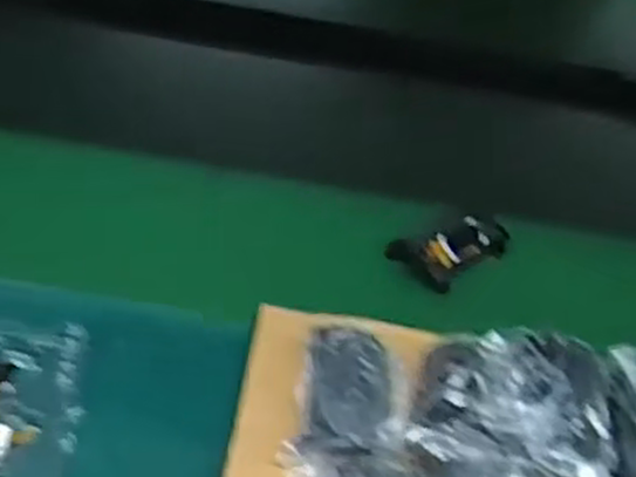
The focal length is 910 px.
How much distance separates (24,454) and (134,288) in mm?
180

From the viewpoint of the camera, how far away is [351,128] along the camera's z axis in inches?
45.71

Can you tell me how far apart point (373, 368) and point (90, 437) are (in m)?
0.145

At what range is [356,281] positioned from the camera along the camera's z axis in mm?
583

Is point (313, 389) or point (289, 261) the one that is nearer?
point (313, 389)

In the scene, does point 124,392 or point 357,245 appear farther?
point 357,245

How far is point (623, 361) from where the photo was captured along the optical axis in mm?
508

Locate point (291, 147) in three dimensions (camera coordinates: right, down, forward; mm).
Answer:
(-36, -118, 1164)

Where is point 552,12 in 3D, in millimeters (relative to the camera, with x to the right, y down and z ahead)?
(279, -272, 1104)

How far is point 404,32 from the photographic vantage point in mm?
1104

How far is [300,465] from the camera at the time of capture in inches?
17.70

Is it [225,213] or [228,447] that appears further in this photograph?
[225,213]

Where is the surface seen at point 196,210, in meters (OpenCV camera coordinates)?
(-0.081, -0.019, 0.594)

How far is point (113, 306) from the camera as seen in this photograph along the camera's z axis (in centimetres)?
48.4

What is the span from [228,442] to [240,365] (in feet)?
0.145

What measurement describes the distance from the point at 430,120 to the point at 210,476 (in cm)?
79.8

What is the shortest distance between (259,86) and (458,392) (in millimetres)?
721

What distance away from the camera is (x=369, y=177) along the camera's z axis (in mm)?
1190

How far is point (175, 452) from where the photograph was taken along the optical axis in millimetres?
440

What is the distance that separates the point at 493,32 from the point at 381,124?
177 mm

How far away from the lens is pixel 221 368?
0.475 metres
